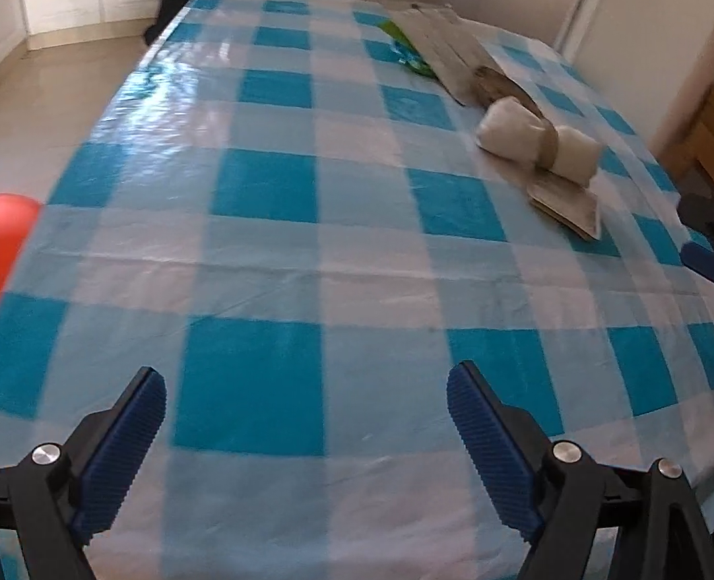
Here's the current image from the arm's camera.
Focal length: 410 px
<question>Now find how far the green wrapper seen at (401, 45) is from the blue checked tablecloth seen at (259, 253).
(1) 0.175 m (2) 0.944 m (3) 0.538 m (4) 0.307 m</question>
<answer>4</answer>
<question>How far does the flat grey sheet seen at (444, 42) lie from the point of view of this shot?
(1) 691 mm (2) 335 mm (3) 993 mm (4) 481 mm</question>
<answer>2</answer>
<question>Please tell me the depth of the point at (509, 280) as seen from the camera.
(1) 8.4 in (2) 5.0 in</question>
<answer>1</answer>
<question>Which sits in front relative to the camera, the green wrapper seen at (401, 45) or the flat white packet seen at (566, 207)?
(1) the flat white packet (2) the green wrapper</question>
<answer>1</answer>
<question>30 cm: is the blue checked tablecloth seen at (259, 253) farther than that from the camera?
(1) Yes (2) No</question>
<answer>2</answer>
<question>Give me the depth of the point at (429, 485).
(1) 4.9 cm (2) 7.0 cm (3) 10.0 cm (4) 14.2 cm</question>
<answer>4</answer>
